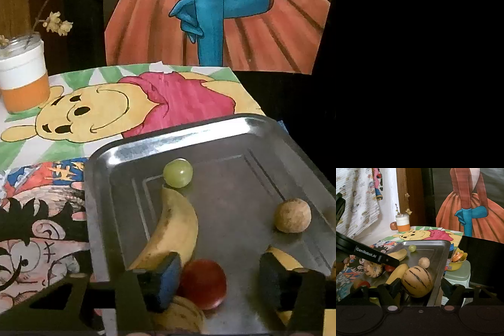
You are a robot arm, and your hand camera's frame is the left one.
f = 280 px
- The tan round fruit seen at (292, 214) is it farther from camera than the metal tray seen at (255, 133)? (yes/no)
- no
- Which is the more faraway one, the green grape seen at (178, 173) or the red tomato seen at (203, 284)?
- the green grape
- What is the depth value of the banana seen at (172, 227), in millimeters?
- 183 mm
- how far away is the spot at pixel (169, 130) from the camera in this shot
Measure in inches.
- 11 in
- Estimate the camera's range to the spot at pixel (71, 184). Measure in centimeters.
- 26 cm
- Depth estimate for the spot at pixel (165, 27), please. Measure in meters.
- 0.63 m
